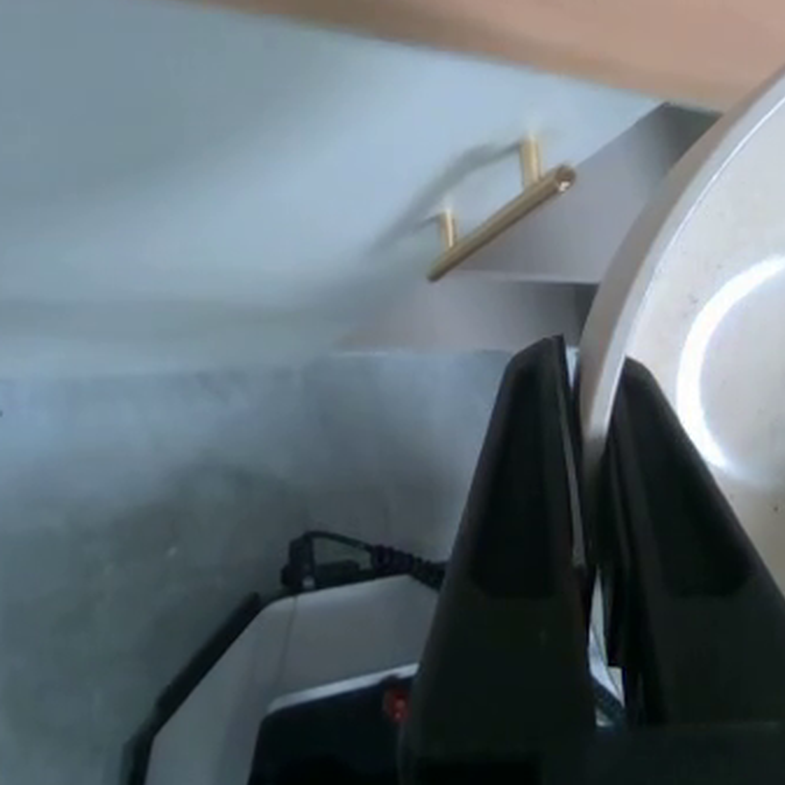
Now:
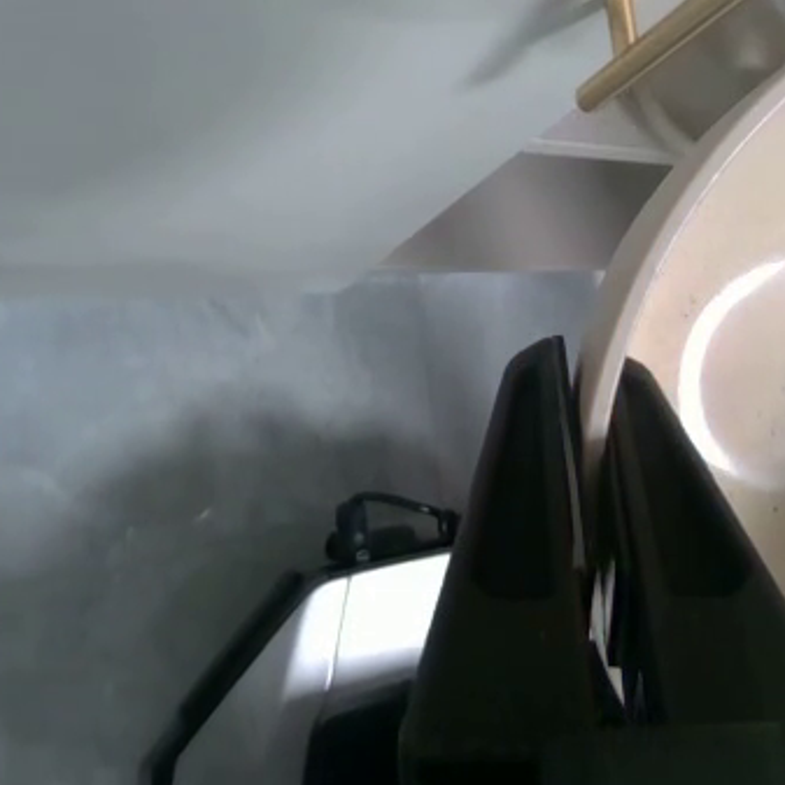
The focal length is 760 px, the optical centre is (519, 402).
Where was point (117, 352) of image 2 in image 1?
[117, 414]
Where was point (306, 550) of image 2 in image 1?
[266, 579]
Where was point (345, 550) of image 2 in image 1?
[295, 577]
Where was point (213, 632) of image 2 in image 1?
[187, 649]
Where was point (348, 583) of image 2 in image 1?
[294, 602]
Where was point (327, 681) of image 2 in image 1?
[274, 684]
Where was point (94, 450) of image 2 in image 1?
[95, 495]
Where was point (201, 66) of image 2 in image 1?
[185, 270]
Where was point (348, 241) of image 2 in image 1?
[300, 340]
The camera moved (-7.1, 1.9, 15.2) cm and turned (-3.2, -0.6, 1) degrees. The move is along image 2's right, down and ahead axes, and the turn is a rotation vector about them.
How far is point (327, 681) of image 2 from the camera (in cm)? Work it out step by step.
Same point in image 1: (274, 684)
Lens distortion: small
With the camera's turn undone = (274, 684) rotated by (3.2, 0.6, -1) degrees = (292, 640)
Disparity in y = 640 - 681 = -41 px
Pixels from centre = 640 - 402 = 238 px
Depth = (focal length * move down - pixels from centre * move ahead) / disparity = (760 * 1.9 - 238 * 15.2) / (-41) = (1444 - 3617.6) / (-41) = -2173.6 / (-41) = 53.0 cm
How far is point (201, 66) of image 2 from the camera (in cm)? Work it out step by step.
Same point in image 1: (185, 270)
Lens distortion: small
With the camera's turn undone = (185, 270) rotated by (3.2, 0.6, -1) degrees = (188, 232)
Disparity in y = 232 - 66 = 166 px
Pixels from centre = 232 - 402 = -170 px
Depth = (focal length * move down - pixels from centre * move ahead) / disparity = (760 * 1.9 - (-170) * 15.2) / 166 = (1444 - (-2584)) / 166 = 4028 / 166 = 24.3 cm
